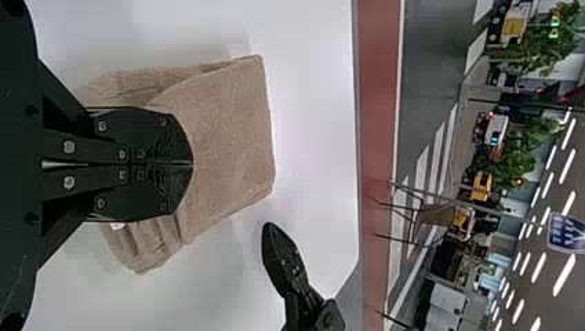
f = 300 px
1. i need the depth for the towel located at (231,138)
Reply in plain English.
The towel located at (231,138) appears at a camera distance of 307 millimetres.
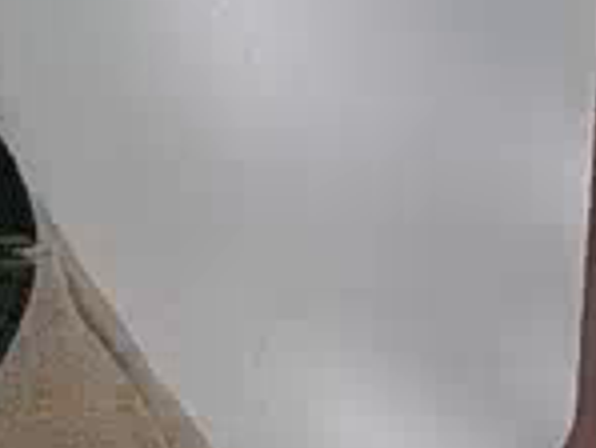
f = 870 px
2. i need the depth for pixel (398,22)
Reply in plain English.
Pixel (398,22) appears at a camera distance of 359 millimetres.
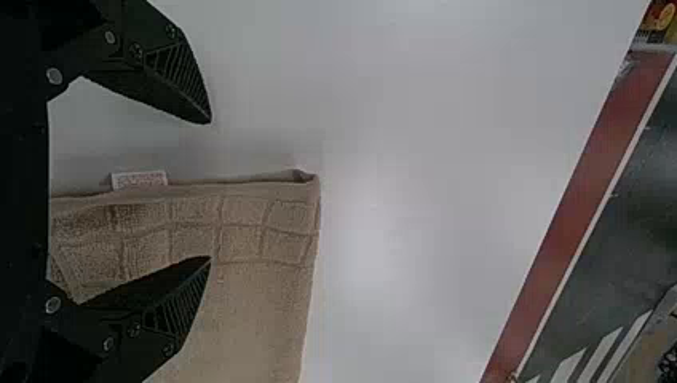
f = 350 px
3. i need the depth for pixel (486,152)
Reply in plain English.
Pixel (486,152) appears at a camera distance of 326 millimetres.
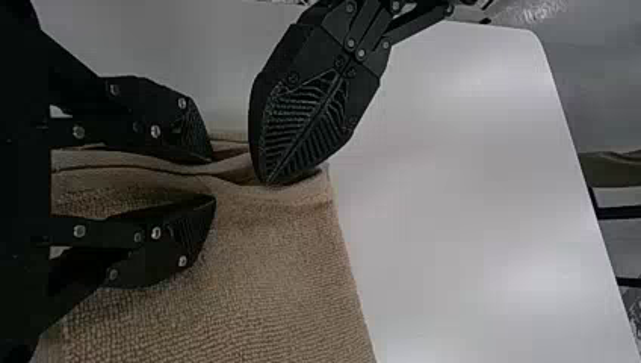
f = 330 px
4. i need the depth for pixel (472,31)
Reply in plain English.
Pixel (472,31) appears at a camera distance of 439 millimetres.
